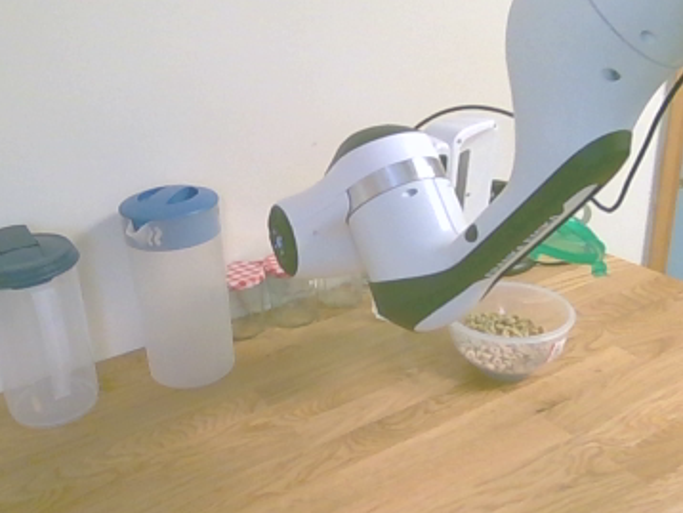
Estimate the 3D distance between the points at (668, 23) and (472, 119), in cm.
34.2
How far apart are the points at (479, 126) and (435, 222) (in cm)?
19.7
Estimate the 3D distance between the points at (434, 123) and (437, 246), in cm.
21.1
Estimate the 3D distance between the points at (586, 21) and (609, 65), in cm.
3.0
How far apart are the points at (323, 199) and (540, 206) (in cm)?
20.6
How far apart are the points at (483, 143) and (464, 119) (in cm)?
3.8
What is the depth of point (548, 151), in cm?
49.1
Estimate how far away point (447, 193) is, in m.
0.632
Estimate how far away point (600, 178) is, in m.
0.498
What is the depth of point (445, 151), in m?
0.734
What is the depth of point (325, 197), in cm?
65.9
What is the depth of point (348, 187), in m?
0.643
